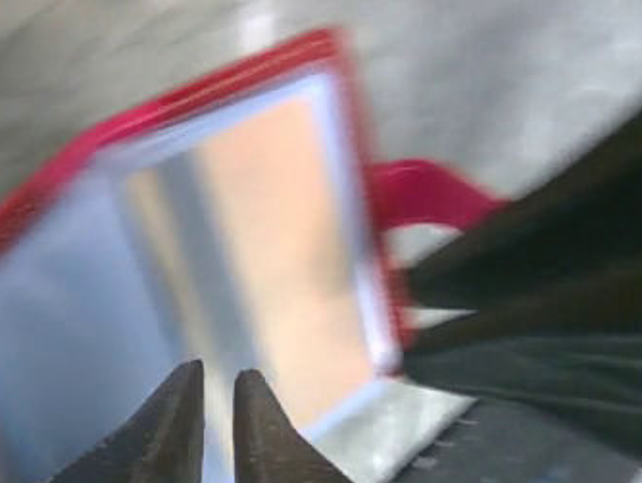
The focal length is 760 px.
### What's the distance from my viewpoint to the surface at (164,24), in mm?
Approximately 169 mm.

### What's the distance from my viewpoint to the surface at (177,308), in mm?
Approximately 175 mm.

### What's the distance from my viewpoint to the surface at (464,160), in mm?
Approximately 252 mm.

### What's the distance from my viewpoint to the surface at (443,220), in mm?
Approximately 224 mm.

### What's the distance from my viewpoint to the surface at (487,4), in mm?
Approximately 246 mm.

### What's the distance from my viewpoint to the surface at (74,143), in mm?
Approximately 158 mm.

